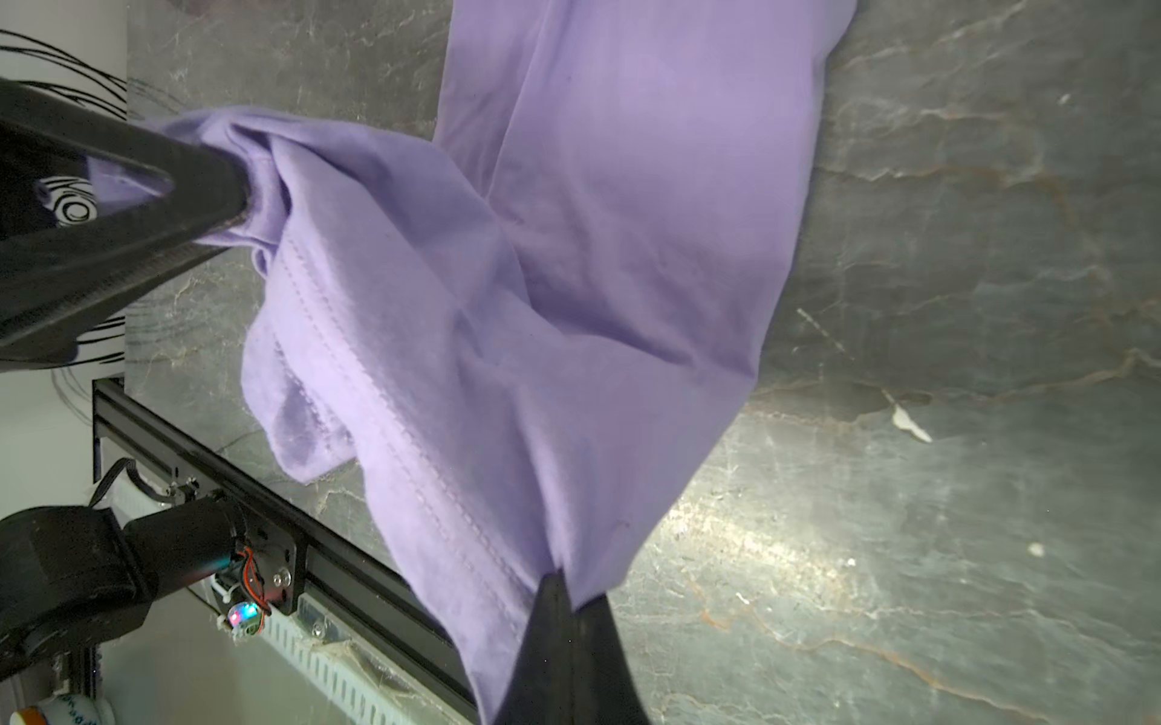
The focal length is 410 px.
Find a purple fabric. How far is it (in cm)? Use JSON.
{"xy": [578, 185], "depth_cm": 20.0}
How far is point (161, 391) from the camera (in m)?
0.432
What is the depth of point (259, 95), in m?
0.325
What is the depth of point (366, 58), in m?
0.272
